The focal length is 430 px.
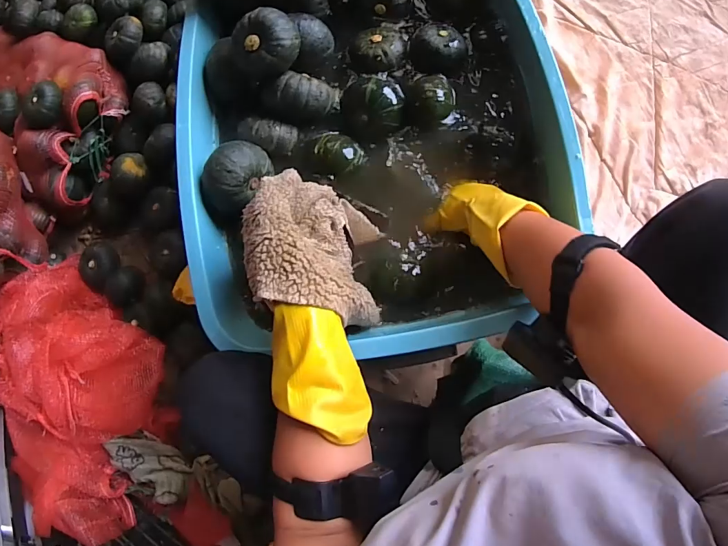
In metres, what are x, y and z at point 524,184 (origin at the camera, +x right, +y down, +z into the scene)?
(0.200, -0.109, 0.493)

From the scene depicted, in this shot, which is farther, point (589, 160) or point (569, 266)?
point (589, 160)

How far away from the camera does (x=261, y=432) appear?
35.5cm

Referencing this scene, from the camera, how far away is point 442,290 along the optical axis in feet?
1.678

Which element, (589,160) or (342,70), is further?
(589,160)

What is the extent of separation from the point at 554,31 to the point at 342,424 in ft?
2.667

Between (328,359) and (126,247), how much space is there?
2.213 feet

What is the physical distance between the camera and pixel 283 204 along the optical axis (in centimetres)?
37.9

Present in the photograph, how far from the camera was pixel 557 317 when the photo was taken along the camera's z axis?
0.311m

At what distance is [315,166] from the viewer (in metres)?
0.522

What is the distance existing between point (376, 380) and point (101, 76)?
0.818 m

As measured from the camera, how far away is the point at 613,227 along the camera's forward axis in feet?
2.246

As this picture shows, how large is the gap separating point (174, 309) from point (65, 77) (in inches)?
20.87

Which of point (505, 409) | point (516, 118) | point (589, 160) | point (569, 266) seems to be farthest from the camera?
point (589, 160)

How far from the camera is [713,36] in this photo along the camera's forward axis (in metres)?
0.650

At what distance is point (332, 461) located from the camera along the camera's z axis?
32.5cm

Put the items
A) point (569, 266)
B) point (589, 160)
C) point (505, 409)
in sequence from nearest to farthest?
point (569, 266)
point (505, 409)
point (589, 160)

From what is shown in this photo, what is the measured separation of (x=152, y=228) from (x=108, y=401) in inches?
13.65

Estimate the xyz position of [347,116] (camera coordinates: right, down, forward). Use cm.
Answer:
(-2.1, -19.9, 51.3)

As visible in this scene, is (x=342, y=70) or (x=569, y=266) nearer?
(x=569, y=266)

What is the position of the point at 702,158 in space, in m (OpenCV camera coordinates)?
(0.717, -0.228, 0.660)

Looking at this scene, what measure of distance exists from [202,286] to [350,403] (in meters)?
0.225

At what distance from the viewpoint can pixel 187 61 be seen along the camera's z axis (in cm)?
47.5
